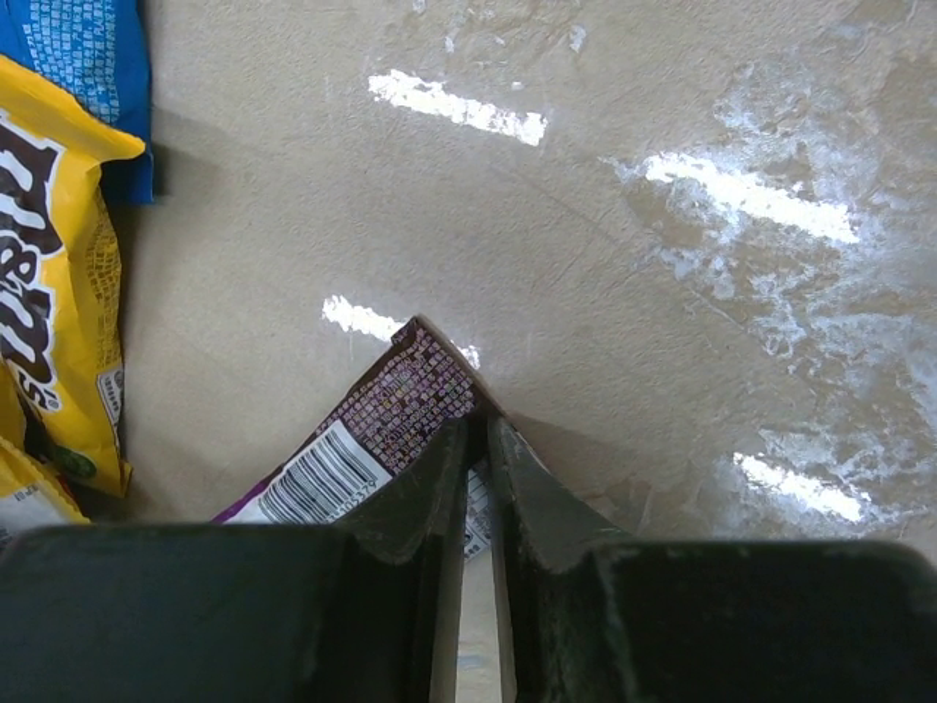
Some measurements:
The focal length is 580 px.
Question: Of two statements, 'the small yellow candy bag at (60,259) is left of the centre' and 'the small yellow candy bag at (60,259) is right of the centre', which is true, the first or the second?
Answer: The first.

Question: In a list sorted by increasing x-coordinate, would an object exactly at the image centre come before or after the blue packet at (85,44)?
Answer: After.

